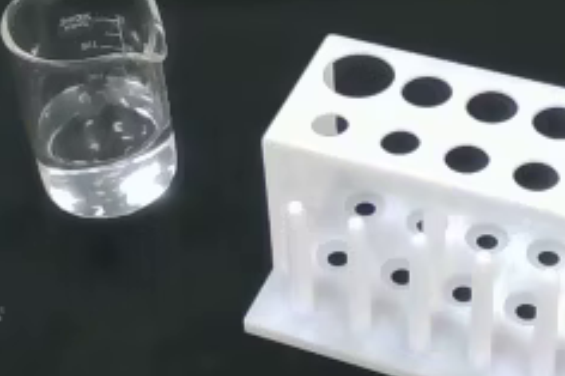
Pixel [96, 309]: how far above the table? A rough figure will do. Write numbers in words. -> Zero inches.
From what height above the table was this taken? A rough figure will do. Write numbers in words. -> Twenty inches.
